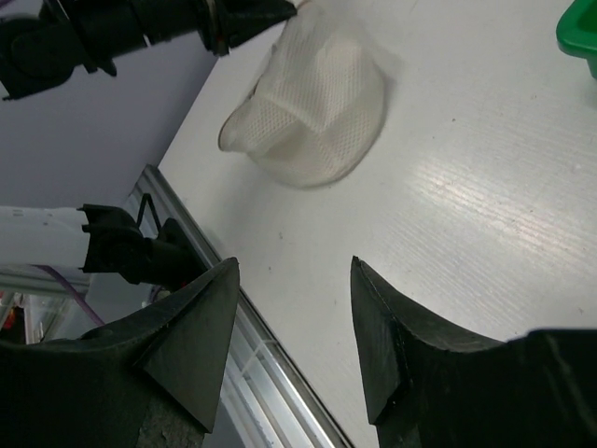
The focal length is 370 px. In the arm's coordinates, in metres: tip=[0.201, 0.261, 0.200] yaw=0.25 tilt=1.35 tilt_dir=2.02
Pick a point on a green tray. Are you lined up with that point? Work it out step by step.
Green tray: pixel (576, 27)
Spot straight below the gripper: (462, 320)
Gap right in the picture: about 0.120 m
Gap up in the picture: about 0.162 m
Picture right, in the arm's axes = (cos(yaw), sin(yaw)) = (cos(0.25), sin(0.25)) = (0.969, 0.247)
Picture up, in the arm's axes = (-sin(yaw), cos(yaw)) = (-0.247, 0.969)
Move = gap right * picture right + gap up * picture up = 0.120 * (0.969, 0.247) + 0.162 * (-0.247, 0.969) = (0.076, 0.187) m
Target = tip + move = (0.201, 0.261) + (0.076, 0.187) = (0.277, 0.448) m
Distance to move = sqrt(0.076^2 + 0.187^2) = 0.202 m
Lined up (within 0.02 m)? 0.202 >= 0.02, so no
